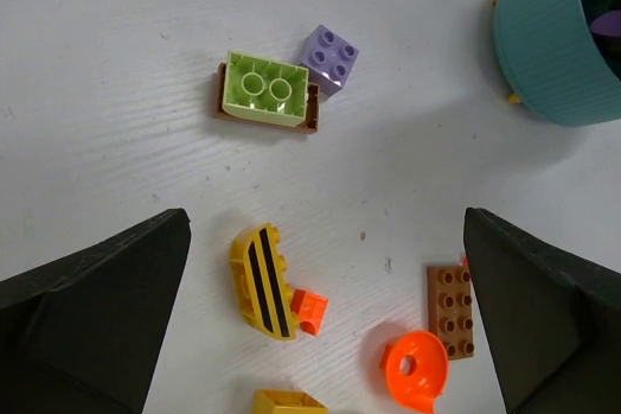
Is the lime green brick at (264, 90) on the gripper's right or left side?
Answer:
Left.
how far ahead of the gripper tips is the purple brick at (328, 55) along its axis
Answer:
6.3 inches.
In this picture, how far from the camera is the lime green brick at (264, 90)?
Answer:
10.4 inches.
What lateral offset separates the small round teal divided bowl at (552, 63) from the gripper's fingertips?
Answer:
Right 6.2 inches.
Would the small round teal divided bowl at (552, 63) remain out ahead of the end effector after it moves 14 inches forward?
Answer:
No.
